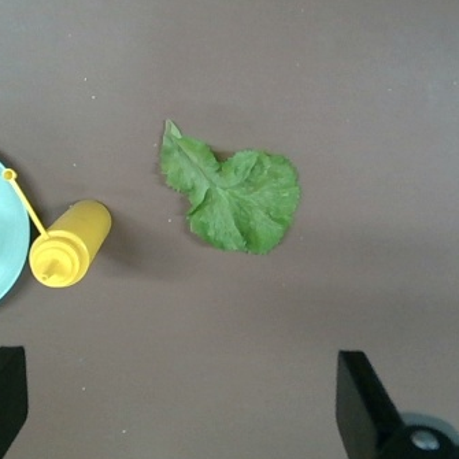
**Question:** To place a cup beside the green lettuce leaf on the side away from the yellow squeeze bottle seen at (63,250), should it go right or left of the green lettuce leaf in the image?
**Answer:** right

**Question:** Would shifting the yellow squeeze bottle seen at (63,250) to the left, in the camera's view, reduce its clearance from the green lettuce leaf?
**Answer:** no

